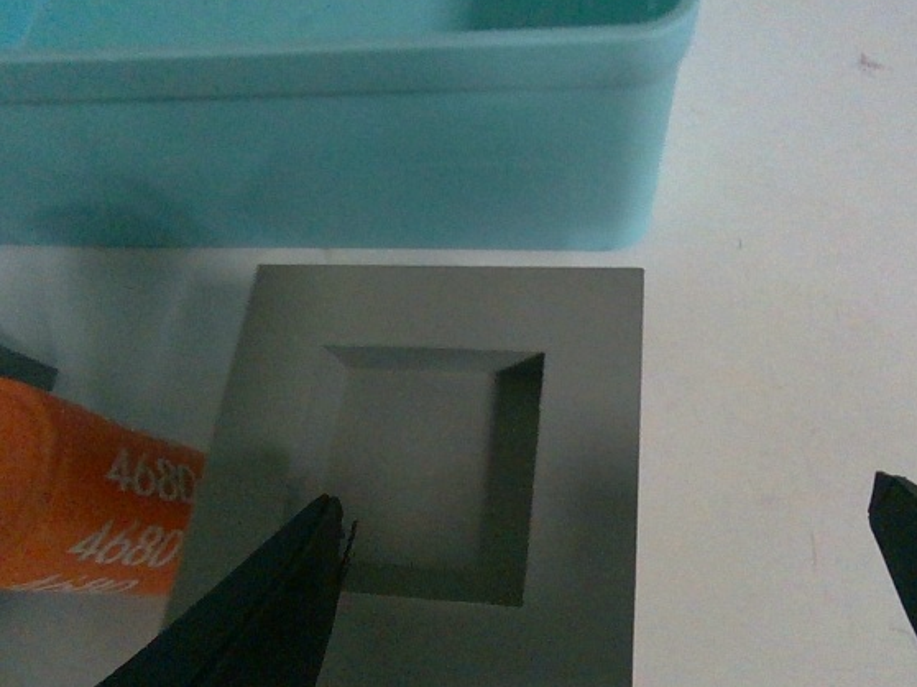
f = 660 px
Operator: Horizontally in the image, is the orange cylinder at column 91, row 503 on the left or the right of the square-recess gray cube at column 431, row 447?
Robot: left
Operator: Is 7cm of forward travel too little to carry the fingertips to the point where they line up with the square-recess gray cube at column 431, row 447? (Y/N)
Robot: N
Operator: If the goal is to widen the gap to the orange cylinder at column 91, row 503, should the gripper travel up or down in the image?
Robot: up
